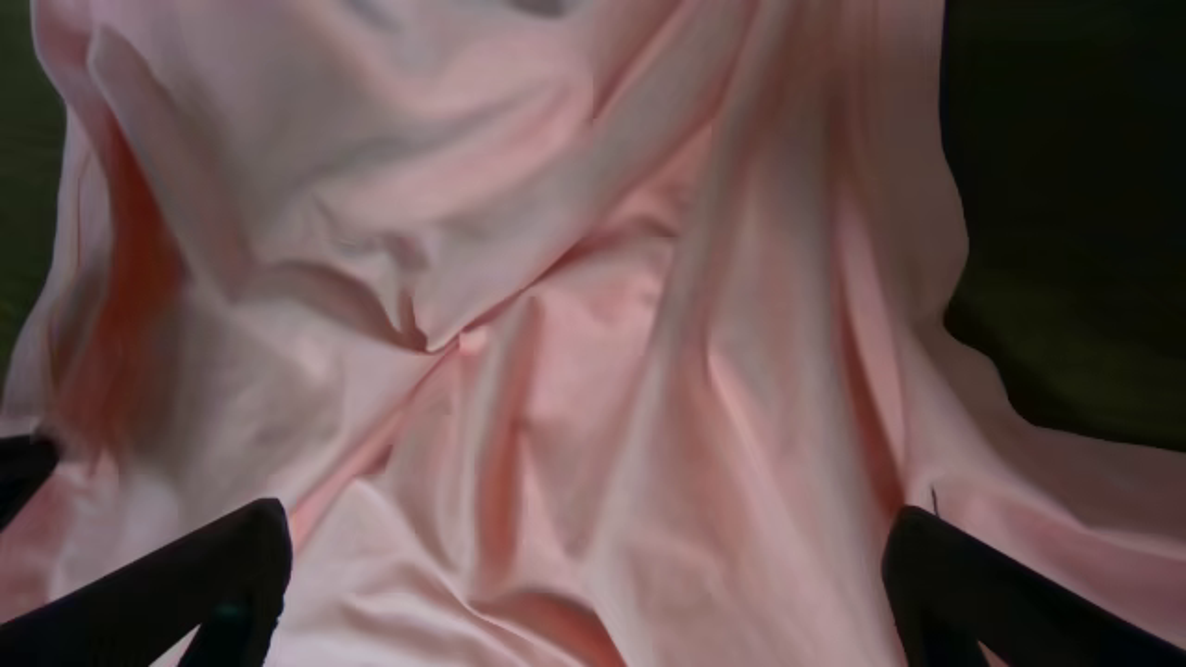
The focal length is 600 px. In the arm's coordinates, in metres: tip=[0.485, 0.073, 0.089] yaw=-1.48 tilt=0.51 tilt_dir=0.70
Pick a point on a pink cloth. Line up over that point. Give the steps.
Pink cloth: pixel (508, 258)
Spot straight below the gripper: (684, 440)
Gap right in the image ≈ -0.055 m
Gap up in the image ≈ 0.057 m
Image right, in the arm's axes = (cos(yaw), sin(yaw)) = (cos(-1.48), sin(-1.48)) = (0.091, -0.996)
Image up, in the arm's axes = (-sin(yaw), cos(yaw)) = (0.996, 0.091)
Move = gap right · image right + gap up · image up = -0.055 · (0.091, -0.996) + 0.057 · (0.996, 0.091) = (0.052, 0.060) m
New position = tip + move = (0.485, 0.073) + (0.052, 0.060) = (0.537, 0.133) m
Distance to move = √(0.052² + 0.060²) = 0.079 m
Already lined up (within 0.02 m)? 0.079 ≥ 0.02, so no
